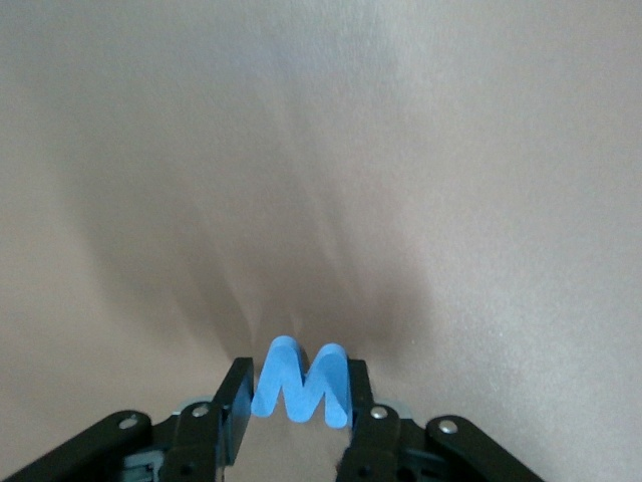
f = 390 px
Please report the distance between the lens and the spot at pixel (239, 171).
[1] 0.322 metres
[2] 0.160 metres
[2] 0.160 metres
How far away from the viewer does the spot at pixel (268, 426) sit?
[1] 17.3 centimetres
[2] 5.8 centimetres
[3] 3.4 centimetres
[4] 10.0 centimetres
[1] 17.3 centimetres
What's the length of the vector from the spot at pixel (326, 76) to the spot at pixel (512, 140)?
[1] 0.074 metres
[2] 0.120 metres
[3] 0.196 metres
[1] 0.074 metres
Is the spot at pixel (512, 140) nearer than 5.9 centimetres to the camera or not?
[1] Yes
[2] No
[2] No
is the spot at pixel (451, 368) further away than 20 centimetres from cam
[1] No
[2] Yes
[1] No
